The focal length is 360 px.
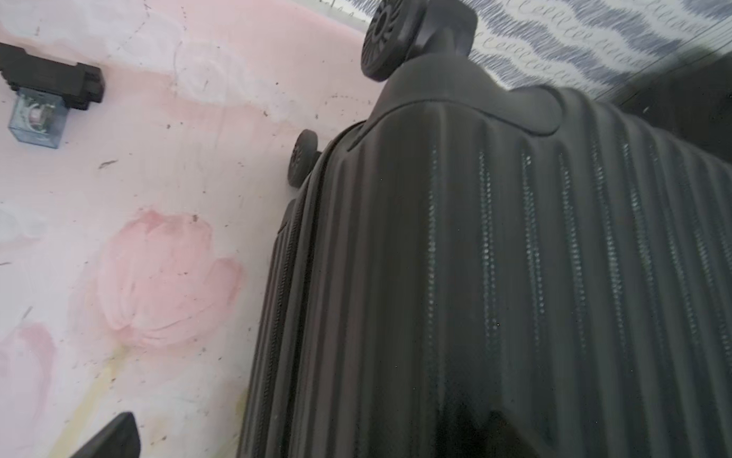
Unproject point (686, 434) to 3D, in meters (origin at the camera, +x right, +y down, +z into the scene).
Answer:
(0.102, 0.063, 0.132)

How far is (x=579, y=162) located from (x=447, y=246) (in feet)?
0.254

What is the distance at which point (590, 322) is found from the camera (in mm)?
128

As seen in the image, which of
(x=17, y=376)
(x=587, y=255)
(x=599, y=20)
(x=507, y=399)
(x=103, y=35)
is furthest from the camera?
(x=599, y=20)

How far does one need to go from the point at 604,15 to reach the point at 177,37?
18.95 inches

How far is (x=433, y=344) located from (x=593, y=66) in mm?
560

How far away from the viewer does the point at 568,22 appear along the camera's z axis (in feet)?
1.548

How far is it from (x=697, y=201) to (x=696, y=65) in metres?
0.462

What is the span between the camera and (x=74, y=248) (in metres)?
0.240

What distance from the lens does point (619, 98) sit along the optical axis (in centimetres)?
57.5

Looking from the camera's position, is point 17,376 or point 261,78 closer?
point 17,376

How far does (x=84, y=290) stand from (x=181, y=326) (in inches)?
2.92

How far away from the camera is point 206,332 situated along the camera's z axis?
0.878ft

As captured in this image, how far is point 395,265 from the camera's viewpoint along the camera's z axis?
0.107 metres

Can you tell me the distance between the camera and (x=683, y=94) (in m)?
0.485

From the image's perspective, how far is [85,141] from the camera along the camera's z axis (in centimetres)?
26.4

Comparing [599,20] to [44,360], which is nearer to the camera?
[44,360]

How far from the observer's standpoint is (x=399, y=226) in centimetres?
11.1

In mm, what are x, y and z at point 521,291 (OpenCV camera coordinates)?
(47, 18, 119)

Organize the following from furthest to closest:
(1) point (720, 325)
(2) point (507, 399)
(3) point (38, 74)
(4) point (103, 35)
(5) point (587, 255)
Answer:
(4) point (103, 35) > (3) point (38, 74) > (1) point (720, 325) > (5) point (587, 255) > (2) point (507, 399)

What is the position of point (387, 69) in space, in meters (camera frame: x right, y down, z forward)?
(0.009, -0.070, 0.171)

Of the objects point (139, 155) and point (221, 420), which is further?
point (139, 155)

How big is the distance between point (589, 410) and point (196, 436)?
0.248m
